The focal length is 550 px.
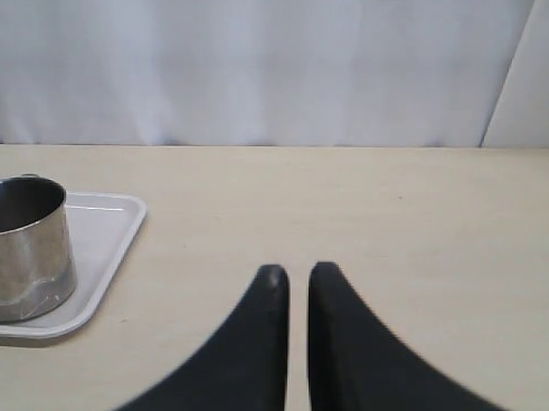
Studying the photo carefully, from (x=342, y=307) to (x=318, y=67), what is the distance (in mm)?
607

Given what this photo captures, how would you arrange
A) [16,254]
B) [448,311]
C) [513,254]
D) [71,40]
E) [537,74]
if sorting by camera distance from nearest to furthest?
1. [16,254]
2. [448,311]
3. [513,254]
4. [71,40]
5. [537,74]

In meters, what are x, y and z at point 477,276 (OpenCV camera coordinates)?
(0.179, 0.062, 0.488)

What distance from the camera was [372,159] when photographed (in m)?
0.699

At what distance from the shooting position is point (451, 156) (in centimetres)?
71.4

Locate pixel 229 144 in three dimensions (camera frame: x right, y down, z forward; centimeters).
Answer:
(-5.9, -8.0, 72.2)

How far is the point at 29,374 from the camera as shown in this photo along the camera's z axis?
376 millimetres

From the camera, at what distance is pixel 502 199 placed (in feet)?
2.015

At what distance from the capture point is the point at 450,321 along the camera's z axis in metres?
0.436

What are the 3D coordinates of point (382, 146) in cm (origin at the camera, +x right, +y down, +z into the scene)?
(14.6, -7.9, 73.6)

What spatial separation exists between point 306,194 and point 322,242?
97 mm

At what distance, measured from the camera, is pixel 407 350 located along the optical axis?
83mm

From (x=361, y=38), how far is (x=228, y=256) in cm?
32.5

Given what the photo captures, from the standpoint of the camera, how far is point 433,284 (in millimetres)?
476

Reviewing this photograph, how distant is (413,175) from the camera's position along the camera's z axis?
66.1 centimetres

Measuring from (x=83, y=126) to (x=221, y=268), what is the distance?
33.0 cm

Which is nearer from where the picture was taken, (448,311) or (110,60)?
(448,311)

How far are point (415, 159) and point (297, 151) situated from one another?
0.151 metres

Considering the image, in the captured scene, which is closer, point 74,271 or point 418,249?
point 74,271

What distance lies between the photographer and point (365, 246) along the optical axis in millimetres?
522

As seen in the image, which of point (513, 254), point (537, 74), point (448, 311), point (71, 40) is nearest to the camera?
point (448, 311)

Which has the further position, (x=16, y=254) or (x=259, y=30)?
(x=259, y=30)

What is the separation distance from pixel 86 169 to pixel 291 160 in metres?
0.244
